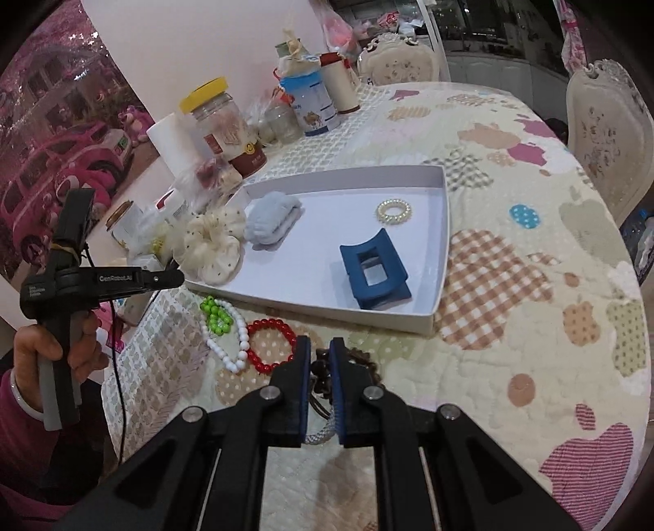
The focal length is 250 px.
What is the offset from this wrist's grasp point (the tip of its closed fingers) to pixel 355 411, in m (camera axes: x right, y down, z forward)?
(0.012, 0.006, -0.057)

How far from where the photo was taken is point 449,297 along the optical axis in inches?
7.75

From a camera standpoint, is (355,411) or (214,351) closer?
(355,411)

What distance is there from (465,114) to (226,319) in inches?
24.46

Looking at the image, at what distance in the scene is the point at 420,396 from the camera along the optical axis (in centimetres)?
15.9

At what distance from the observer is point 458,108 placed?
1.398 feet

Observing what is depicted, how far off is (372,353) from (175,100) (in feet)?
2.347

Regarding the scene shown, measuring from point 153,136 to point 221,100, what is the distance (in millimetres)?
178

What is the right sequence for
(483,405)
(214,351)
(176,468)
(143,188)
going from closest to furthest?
(176,468)
(483,405)
(214,351)
(143,188)

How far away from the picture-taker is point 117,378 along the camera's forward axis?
288 millimetres

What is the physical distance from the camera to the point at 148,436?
0.212 metres

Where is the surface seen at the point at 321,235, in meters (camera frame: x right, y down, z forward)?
(0.007, -0.054, 0.303)

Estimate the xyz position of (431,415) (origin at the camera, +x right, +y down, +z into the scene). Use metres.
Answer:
(0.039, 0.046, 0.068)

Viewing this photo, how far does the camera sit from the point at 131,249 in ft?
1.311

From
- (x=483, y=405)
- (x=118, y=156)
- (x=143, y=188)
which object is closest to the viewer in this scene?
(x=483, y=405)

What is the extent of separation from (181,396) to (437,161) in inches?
18.59

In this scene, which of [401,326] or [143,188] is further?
[143,188]

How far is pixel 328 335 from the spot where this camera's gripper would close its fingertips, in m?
0.094

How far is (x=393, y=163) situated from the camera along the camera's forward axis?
35.3 cm

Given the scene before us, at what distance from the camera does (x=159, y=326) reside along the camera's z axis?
0.329 metres

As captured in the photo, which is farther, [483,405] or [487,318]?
[487,318]

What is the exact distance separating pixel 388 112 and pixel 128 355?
30.30 inches

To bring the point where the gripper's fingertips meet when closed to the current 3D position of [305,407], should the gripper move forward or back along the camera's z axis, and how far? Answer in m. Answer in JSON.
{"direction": "back", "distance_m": 0.055}

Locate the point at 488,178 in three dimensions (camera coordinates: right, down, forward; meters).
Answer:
(0.236, -0.137, 0.260)

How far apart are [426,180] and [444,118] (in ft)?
0.959

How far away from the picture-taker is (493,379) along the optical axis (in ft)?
0.463

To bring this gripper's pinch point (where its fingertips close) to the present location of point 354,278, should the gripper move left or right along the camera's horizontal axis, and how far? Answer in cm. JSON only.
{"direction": "right", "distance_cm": 3.3}
